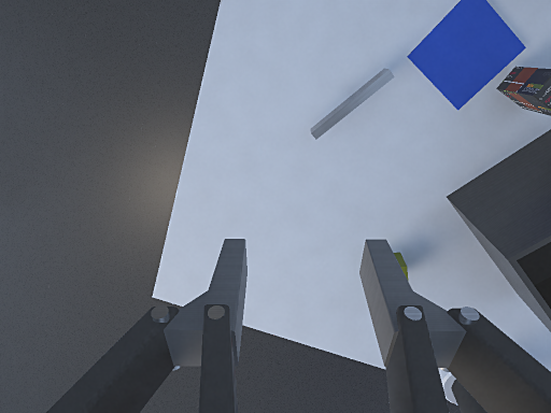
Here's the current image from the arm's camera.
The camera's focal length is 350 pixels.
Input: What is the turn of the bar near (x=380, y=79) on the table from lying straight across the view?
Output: around 41 degrees
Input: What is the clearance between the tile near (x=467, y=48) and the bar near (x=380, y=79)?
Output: around 2.4 cm
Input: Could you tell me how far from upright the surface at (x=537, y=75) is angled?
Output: around 0 degrees
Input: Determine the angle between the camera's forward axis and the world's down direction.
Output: around 24 degrees
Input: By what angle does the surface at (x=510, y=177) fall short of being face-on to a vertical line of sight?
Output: around 90 degrees
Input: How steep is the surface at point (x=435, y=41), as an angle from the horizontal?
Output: around 0 degrees
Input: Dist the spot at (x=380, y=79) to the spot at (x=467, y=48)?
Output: around 9.6 cm
